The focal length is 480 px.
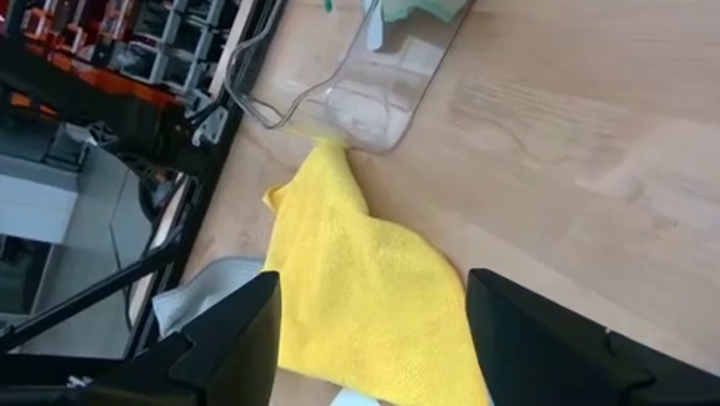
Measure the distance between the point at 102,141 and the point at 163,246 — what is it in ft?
0.601

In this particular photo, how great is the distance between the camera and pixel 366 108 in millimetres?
447

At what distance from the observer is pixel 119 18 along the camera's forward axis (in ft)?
6.451

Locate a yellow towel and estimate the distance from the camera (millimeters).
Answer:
(368, 294), 358 millimeters

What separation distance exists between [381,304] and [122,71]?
2.130m

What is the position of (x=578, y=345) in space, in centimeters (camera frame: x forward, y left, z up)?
(7.1, -3.1, -2.1)

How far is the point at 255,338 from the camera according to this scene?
79 millimetres

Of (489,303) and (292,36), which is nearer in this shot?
(489,303)

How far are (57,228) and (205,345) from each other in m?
6.426

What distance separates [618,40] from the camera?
0.277m

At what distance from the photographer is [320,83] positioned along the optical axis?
527 millimetres

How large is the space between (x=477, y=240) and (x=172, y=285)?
54.4 cm

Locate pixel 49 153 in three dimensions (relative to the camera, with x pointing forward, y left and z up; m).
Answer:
(5.490, 3.748, 0.600)

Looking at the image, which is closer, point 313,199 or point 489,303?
point 489,303

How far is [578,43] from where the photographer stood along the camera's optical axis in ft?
0.971

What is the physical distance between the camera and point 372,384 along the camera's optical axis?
34.3 cm

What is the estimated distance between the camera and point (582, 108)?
0.284m

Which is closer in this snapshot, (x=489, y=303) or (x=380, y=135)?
(x=489, y=303)
